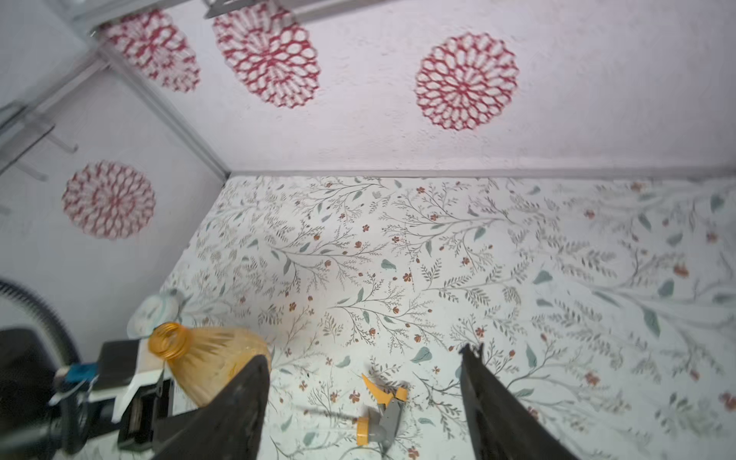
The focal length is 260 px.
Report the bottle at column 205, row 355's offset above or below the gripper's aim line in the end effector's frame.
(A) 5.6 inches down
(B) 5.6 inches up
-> (A) 5.6 inches down
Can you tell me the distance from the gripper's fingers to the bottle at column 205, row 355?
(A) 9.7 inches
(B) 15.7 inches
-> (A) 9.7 inches
